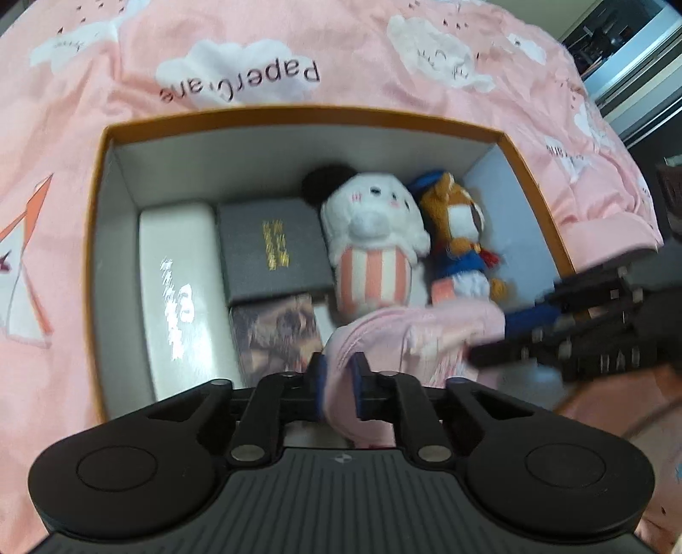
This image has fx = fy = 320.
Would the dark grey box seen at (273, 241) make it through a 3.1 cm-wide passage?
Nope.
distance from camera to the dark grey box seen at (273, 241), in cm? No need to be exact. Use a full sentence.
From where the picture was taken, the dark grey box seen at (273, 241) is about 21 cm away.
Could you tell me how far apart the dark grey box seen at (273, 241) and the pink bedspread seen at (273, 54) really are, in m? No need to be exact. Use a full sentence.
The 3D distance between the dark grey box seen at (273, 241) and the pink bedspread seen at (273, 54) comes to 0.18 m.
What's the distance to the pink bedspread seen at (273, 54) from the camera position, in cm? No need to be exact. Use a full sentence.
The camera sees the pink bedspread seen at (273, 54) at a depth of 23 cm.
